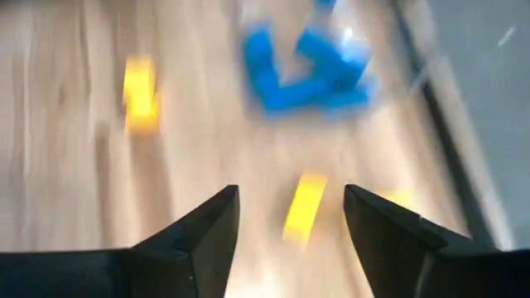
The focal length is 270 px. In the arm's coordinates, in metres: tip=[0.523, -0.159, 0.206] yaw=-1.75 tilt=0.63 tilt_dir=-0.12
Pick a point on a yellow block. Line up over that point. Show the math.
Yellow block: pixel (296, 228)
Going straight down, the gripper lands at: (287, 213)
Error right in the image ≈ 0.010 m
Error up in the image ≈ -0.014 m
Image right, in the arm's axes = (cos(yaw), sin(yaw)) = (cos(-1.75), sin(-1.75)) = (-0.178, -0.984)
Image up, in the arm's axes = (-sin(yaw), cos(yaw)) = (0.984, -0.178)
Move = error right × image right + error up × image up = 0.010 × (-0.178, -0.984) + (-0.014) × (0.984, -0.178) = (-0.016, -0.007) m
Goal = tip + move = (0.523, -0.159) + (-0.016, -0.007) = (0.507, -0.166) m
Length of the move = √((-0.016)² + (-0.007)²) = 0.017 m
Lined up already (within 0.02 m)? 0.017 < 0.02, so yes
